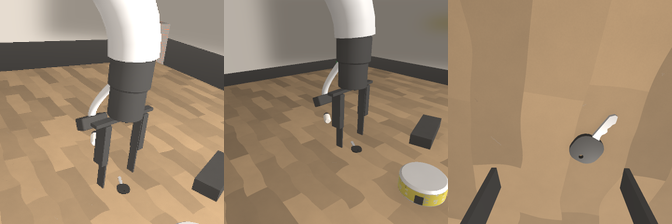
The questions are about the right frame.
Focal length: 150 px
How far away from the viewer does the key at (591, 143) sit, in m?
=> approx. 0.120 m
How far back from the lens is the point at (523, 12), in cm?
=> approx. 8.8 cm
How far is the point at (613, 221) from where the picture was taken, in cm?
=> approx. 16.6 cm
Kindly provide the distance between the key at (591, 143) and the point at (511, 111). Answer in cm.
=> approx. 6.5 cm
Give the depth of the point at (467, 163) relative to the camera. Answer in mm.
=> approx. 138 mm
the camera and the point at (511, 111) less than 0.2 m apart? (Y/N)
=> Y
